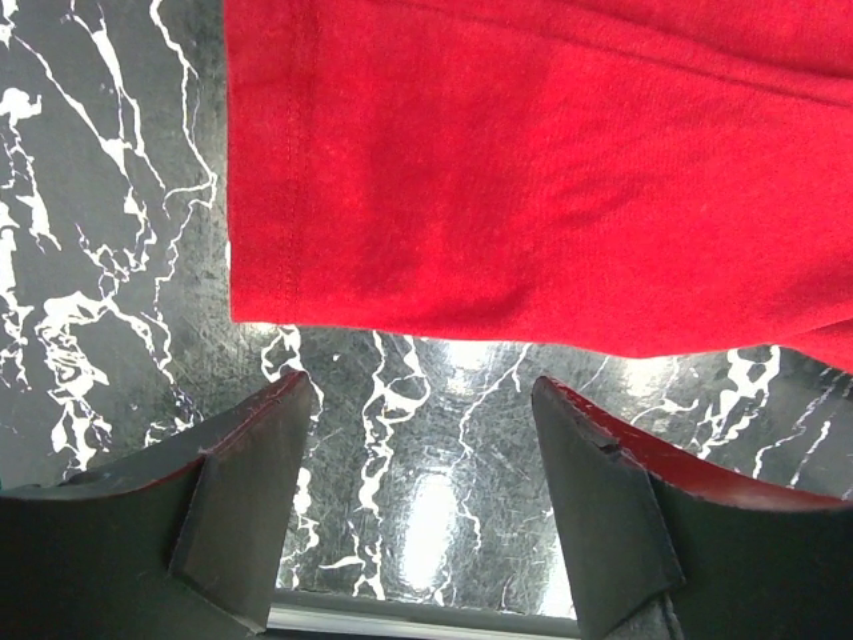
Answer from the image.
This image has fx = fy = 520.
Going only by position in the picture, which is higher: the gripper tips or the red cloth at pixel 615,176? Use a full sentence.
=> In the picture, the red cloth at pixel 615,176 appears higher than the gripper tips.
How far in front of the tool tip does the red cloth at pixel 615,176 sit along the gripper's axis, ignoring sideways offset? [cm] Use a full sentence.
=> In the pointing direction, the distance still to close between the jaws and the red cloth at pixel 615,176 is 8.1 cm.
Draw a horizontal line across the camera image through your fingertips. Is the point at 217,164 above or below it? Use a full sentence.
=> In the camera image, the point at 217,164 is above the fingertips.
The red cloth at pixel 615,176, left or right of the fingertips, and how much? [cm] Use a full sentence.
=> The TCP must translate sideways to align with the red cloth at pixel 615,176, by 6.9 cm to the right.
